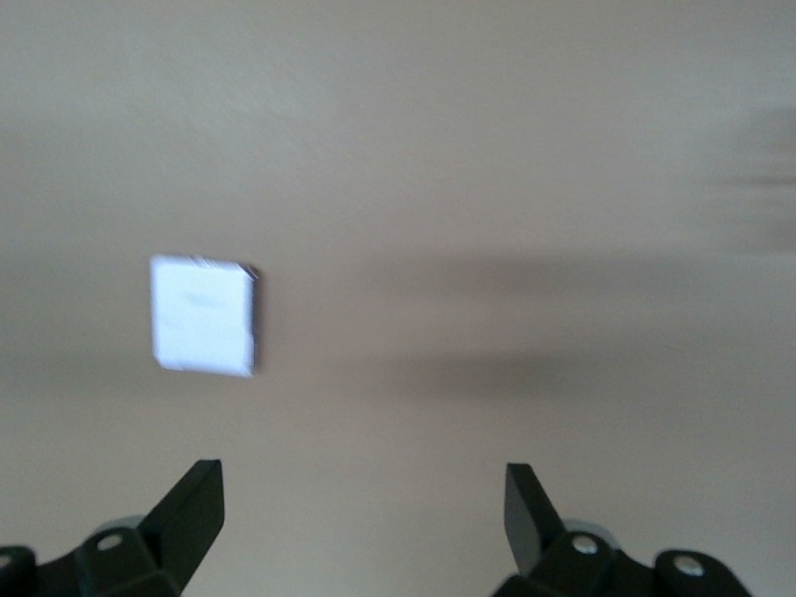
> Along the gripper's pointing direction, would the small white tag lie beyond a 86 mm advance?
Yes.
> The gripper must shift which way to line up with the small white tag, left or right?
Left.
